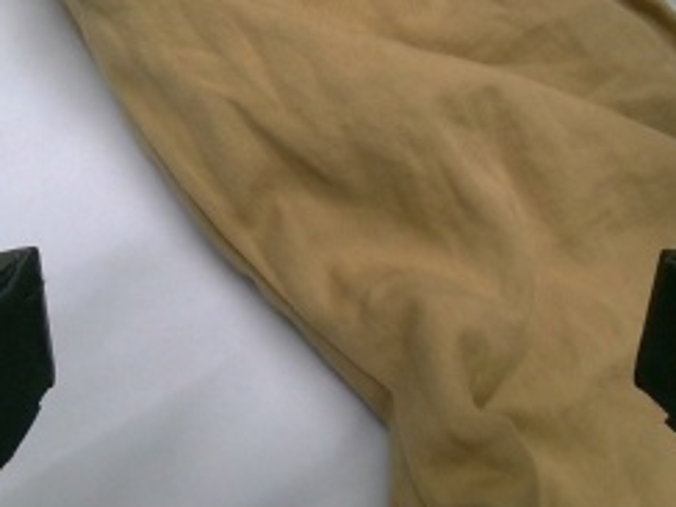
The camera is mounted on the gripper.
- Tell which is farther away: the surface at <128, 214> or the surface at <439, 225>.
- The surface at <128, 214>, by depth.
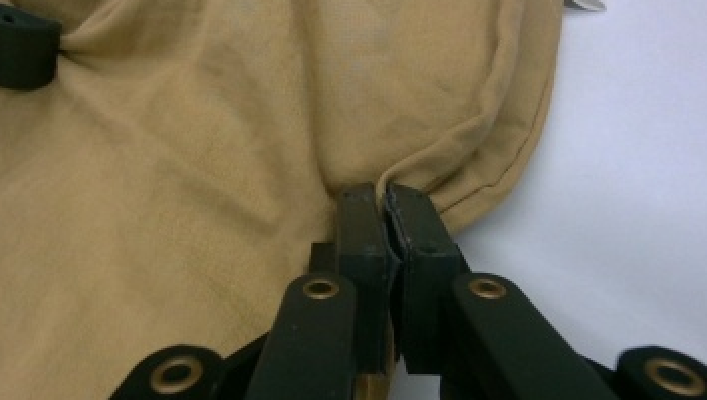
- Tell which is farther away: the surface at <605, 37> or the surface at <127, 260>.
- The surface at <605, 37>, by depth.
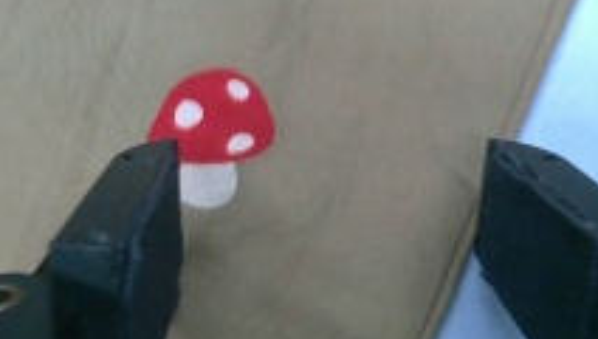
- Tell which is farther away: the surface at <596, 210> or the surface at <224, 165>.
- The surface at <224, 165>, by depth.
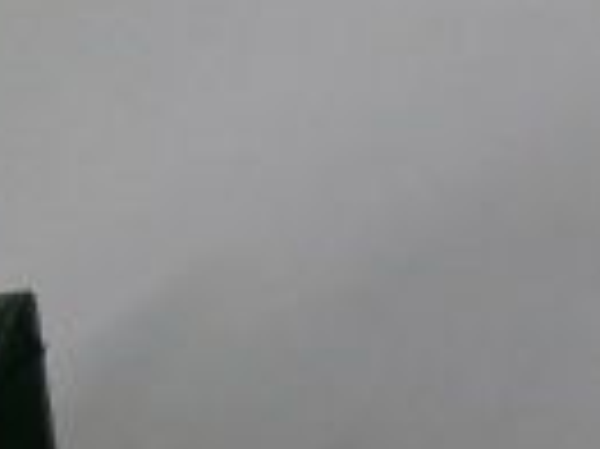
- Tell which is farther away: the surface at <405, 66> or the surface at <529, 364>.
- The surface at <405, 66>, by depth.
